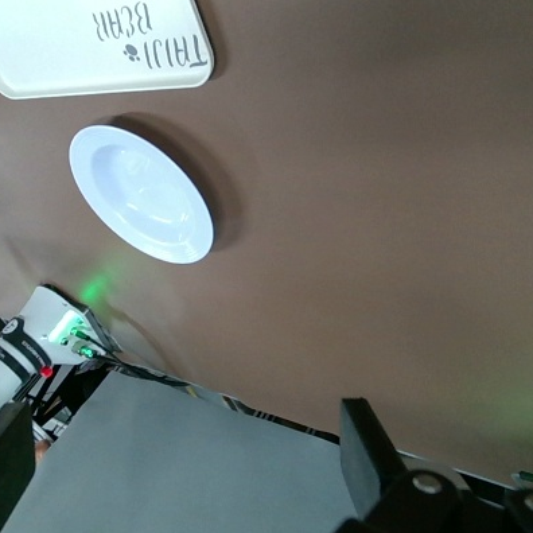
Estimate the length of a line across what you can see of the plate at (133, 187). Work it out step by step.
Physical span ≈ 21.7 cm
Edge pixels: (76, 135), (206, 253)
Apparent span = √((206 − 76)² + (253 − 135)²) = 176 px
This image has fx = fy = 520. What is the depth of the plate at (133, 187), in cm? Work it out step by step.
Distance from the camera = focal length × physical span ÷ apparent span = 520 × 21.7 ÷ 176 = 64.1 cm
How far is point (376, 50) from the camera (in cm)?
39.8
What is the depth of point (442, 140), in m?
0.419
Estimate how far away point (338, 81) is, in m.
0.433
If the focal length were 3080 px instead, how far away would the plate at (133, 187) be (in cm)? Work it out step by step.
Distance from the camera = focal length × physical span ÷ apparent span = 3080 × 21.7 ÷ 176 = 379.8 cm
